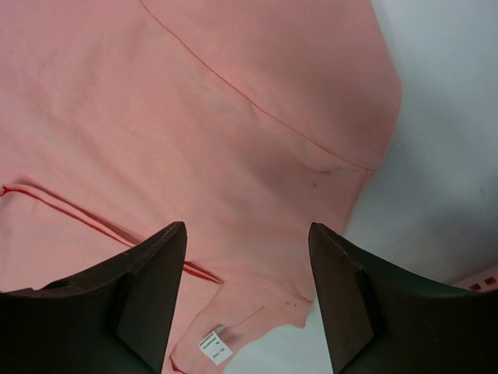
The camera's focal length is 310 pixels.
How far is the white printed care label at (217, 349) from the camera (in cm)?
26.7
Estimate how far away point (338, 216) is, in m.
0.218
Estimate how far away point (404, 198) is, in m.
0.209
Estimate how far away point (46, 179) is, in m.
0.222
